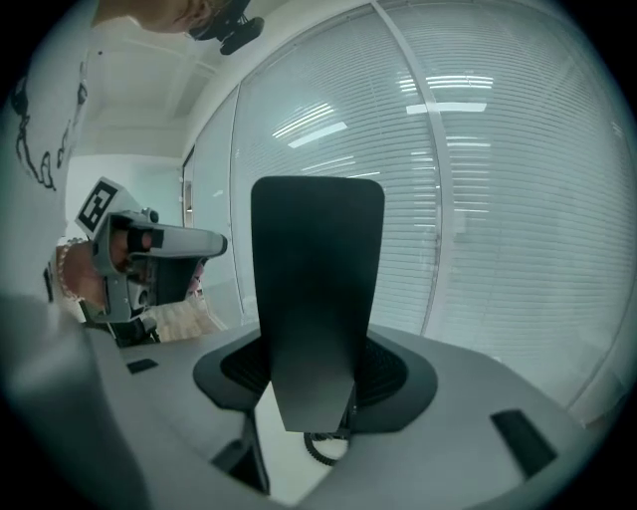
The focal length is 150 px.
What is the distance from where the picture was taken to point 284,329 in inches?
2.48

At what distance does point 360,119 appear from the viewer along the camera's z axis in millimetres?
411

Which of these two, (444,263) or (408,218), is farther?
(408,218)

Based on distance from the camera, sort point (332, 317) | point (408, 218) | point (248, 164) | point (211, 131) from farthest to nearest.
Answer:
point (211, 131) → point (248, 164) → point (408, 218) → point (332, 317)

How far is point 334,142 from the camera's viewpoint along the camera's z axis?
47.9cm

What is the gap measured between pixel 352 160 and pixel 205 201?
136.5cm

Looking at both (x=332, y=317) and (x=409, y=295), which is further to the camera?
(x=409, y=295)

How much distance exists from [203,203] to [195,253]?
5.004 ft

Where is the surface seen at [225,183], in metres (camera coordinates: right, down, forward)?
(-0.658, -0.478, 0.904)

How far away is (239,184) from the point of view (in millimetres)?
817

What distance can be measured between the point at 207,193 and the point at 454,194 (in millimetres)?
1618

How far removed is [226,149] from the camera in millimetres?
865

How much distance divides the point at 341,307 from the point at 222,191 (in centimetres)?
121.5

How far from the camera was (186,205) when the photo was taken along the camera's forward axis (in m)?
1.998

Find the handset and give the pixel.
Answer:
(317, 289)

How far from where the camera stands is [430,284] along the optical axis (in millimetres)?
390

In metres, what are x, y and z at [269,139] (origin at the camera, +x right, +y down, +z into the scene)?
(-0.255, -0.572, 0.643)

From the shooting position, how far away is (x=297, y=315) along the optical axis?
0.062 m
